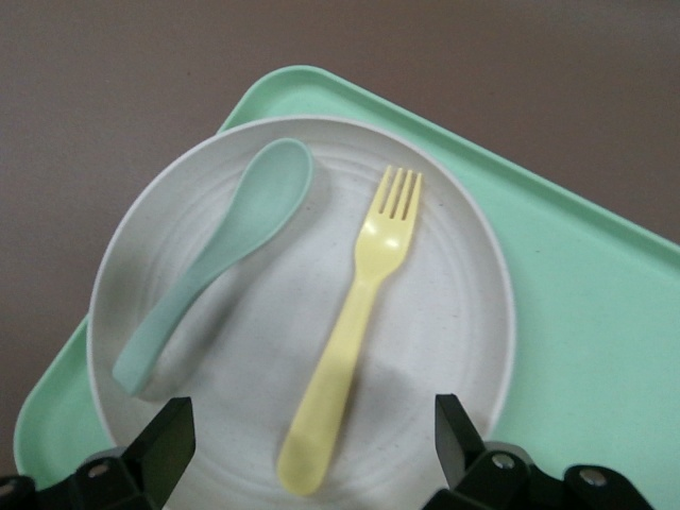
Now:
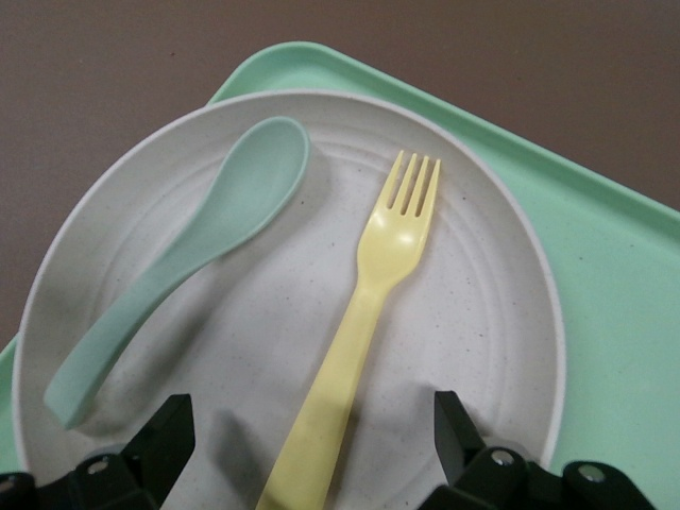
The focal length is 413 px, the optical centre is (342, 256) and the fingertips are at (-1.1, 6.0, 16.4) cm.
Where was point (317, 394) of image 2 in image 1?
[325, 366]
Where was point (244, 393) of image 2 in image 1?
[267, 366]
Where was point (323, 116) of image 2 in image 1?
[323, 136]
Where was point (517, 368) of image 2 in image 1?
[482, 341]
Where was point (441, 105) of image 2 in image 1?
[423, 123]
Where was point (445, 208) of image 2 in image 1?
[426, 213]
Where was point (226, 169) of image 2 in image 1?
[245, 183]
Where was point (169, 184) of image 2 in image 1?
[196, 195]
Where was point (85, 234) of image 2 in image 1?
[131, 241]
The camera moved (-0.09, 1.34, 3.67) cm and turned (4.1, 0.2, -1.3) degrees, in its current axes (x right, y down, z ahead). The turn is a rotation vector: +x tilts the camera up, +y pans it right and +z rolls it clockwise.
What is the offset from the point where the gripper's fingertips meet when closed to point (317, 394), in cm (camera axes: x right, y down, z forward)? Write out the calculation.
In image 1: (325, 366)
Lens distortion: small
Corrected for the turn = (325, 366) rotated by (-4.1, -0.2, 1.3) degrees = (320, 398)
Disparity in y = 398 - 394 = 4 px, too small to triangulate
Estimated depth ≈ 15.4 cm
Right of the camera = (x - centre x) × depth / focal length = (317 - 342) × 15.4 / 413 = -0.9 cm
Down from the camera = (y - centre y) × depth / focal length = (394 - 256) × 15.4 / 413 = 5.1 cm
From the fingertips = (right, down, depth) - fingertips = (-0.9, 5.1, 15.4) - (-1.1, 6.0, 16.4) = (0.2, -0.9, -1.0) cm
Is that point where the fingertips would close? yes
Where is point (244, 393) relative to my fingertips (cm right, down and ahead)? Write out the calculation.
In image 1: (267, 366)
Lens distortion: small
Corrected for the turn = (267, 366) rotated by (-4.1, -0.2, 1.3) degrees = (261, 397)
Disparity in x = 261 - 244 = 17 px
Pixels from centre = 261 - 342 = -81 px
Depth = (focal length × move right - pixels from centre × move ahead) / disparity = (413 × (-0.09) - (-81) × 3.67) / 17 = (-37.17 - (-297.27)) / 17 = 260.1 / 17 = 15.3 cm
Right of the camera = (x - centre x) × depth / focal length = (244 - 342) × 15.3 / 413 = -3.6 cm
Down from the camera = (y - centre y) × depth / focal length = (393 - 256) × 15.3 / 413 = 5.1 cm
From the fingertips = (right, down, depth) - fingertips = (-3.6, 5.1, 15.3) - (-1.1, 6.0, 16.4) = (-2.5, -0.9, -1.1) cm
Is that point where the fingertips would close? maybe
